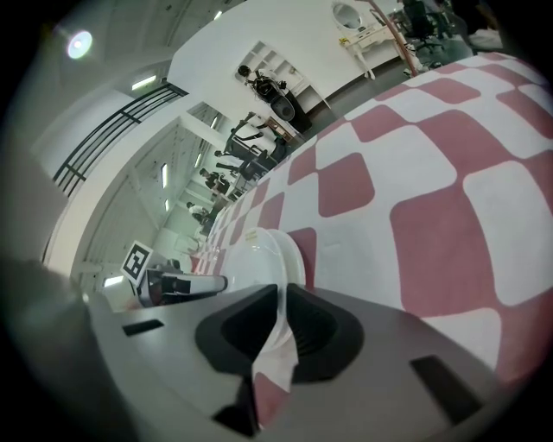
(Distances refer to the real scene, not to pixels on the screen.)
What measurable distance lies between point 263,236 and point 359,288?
0.375ft

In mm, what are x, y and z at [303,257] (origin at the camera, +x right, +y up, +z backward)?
(23, -40, -137)

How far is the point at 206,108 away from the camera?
3.07 meters

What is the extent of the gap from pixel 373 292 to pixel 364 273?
1.6 cm

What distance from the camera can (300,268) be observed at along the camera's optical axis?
4.75 inches

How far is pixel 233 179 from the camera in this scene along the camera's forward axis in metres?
2.86

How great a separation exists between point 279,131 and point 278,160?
2.527 feet

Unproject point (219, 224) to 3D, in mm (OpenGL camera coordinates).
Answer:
(-285, -15, -556)

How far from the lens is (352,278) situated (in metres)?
0.09

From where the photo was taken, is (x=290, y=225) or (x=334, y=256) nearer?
(x=334, y=256)

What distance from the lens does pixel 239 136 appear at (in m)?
2.08

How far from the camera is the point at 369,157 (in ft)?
0.40

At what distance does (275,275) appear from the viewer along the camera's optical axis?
0.13 metres

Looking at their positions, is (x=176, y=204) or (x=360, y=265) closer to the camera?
(x=360, y=265)

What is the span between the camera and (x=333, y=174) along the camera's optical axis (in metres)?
0.16

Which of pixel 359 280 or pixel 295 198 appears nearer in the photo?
pixel 359 280

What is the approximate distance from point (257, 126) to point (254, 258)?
3176mm

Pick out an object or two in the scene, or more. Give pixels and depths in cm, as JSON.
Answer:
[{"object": "plate", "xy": [257, 260], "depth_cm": 16.0}]
